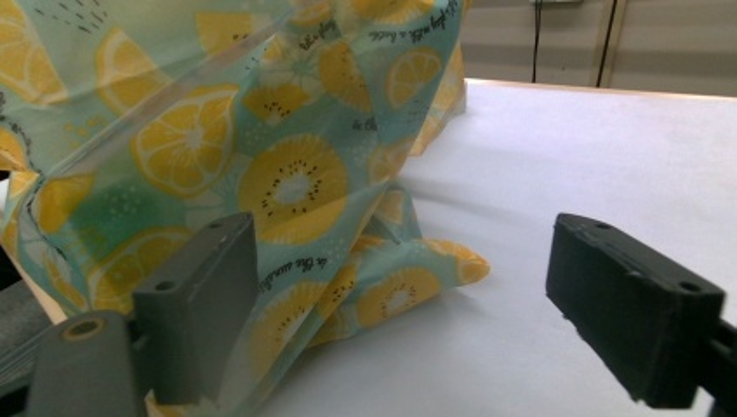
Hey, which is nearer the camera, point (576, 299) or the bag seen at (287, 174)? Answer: point (576, 299)
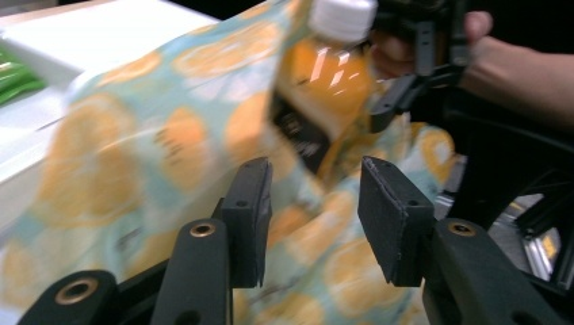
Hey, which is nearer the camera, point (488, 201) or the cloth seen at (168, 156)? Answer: the cloth seen at (168, 156)
